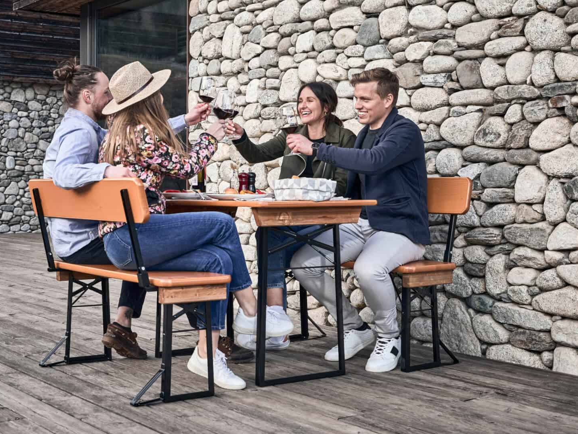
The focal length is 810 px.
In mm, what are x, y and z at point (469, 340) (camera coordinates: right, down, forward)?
(922, 635, 4191)

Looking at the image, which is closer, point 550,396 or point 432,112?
point 550,396

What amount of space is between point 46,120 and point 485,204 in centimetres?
1049

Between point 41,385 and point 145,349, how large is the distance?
2.91 ft

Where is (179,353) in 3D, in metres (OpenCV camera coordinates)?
(-0.54, 0.68, 3.98)

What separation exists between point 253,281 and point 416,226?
6.36 feet

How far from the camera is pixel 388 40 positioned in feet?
15.3

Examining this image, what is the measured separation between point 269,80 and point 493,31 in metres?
1.78

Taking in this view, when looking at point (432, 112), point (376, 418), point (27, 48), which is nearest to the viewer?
point (376, 418)

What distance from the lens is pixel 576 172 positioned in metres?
3.73

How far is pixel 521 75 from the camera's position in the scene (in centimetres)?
397

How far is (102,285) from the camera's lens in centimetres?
372

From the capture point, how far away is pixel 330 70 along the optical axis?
498 centimetres

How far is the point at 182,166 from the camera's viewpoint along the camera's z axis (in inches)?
128

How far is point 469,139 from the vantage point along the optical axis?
4.20m

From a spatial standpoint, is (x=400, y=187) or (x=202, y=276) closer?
(x=202, y=276)

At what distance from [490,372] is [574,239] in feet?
2.36

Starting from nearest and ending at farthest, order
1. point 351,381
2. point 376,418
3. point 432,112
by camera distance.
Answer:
1. point 376,418
2. point 351,381
3. point 432,112

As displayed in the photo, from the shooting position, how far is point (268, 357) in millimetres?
3970

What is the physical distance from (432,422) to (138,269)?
1203 millimetres

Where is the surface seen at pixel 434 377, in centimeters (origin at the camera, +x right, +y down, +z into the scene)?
(65, 71, 363)

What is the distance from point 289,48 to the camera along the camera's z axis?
209 inches
